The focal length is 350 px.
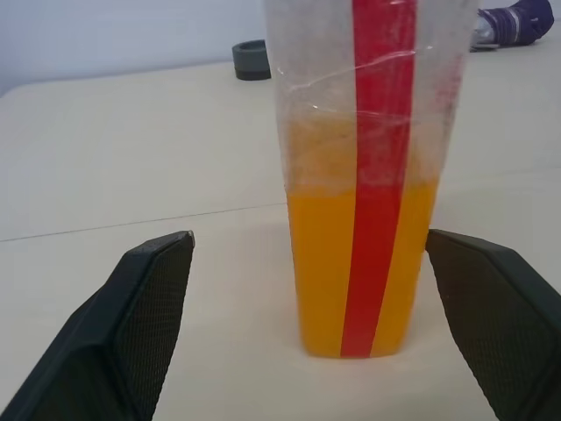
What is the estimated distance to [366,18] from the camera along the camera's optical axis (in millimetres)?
72

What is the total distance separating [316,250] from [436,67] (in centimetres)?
5.8

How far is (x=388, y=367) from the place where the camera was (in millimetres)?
133

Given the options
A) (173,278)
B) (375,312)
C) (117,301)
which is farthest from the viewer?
(375,312)

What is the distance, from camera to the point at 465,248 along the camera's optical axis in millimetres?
82

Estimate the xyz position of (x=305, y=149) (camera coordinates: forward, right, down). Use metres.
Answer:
(0.087, 0.006, -0.015)

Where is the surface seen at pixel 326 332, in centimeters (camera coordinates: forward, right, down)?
(12.9, 1.7, 4.6)

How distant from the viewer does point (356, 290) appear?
113 millimetres

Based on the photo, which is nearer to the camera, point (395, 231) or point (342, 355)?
point (395, 231)

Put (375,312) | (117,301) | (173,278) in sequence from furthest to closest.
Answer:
(375,312)
(173,278)
(117,301)

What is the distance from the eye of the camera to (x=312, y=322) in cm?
12.7

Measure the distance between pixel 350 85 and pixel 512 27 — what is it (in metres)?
0.505

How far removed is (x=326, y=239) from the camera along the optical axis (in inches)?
4.02

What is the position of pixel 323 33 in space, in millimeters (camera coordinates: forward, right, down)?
(75, 9, -39)

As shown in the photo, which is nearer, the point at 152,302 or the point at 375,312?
the point at 152,302

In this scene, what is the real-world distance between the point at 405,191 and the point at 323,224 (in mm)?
24

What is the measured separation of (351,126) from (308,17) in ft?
0.084

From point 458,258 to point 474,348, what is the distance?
2.1 cm

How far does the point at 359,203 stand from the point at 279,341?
0.276 feet

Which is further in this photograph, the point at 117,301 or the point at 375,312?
the point at 375,312

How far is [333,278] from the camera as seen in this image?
0.364 feet

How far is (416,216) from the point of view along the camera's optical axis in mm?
97

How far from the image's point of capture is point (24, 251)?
0.222 m
